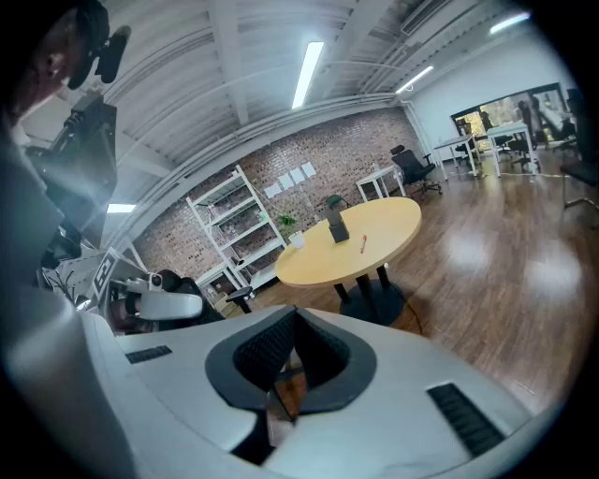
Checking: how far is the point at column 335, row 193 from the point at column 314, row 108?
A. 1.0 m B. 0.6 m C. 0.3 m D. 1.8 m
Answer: D
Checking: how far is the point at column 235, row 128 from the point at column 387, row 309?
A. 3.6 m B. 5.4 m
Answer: A
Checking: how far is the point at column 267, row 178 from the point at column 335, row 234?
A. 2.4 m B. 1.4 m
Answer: A
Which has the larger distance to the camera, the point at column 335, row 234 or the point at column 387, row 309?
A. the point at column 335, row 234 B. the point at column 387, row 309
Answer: B
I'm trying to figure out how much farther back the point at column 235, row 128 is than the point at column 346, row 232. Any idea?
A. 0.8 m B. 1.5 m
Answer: B
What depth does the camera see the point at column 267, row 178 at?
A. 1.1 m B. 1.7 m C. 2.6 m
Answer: C
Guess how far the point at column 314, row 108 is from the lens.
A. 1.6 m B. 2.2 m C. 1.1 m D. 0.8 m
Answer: B
